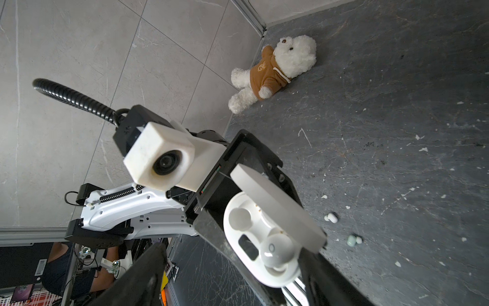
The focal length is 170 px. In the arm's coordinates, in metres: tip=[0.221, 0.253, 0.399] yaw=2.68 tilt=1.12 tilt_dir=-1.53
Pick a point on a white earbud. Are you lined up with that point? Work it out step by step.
White earbud: pixel (277, 245)
Going straight down, the gripper lands at: (255, 249)
Gap right in the picture: about 0.017 m
Gap up in the picture: about 0.002 m
Picture right, in the arm's axes = (cos(yaw), sin(yaw)) = (cos(2.68), sin(2.68)) = (-0.895, 0.445)
Picture up, in the arm's axes = (-sin(yaw), cos(yaw)) = (-0.445, -0.895)
Move = gap right * picture right + gap up * picture up = 0.017 * (-0.895, 0.445) + 0.002 * (-0.445, -0.895) = (-0.016, 0.006) m
Target = tip + move = (0.221, 0.253) + (-0.016, 0.006) = (0.205, 0.259) m
Distance to move = sqrt((-0.016)^2 + 0.006^2) = 0.017 m
Lined up (within 0.02 m)? 0.017 < 0.02, so yes
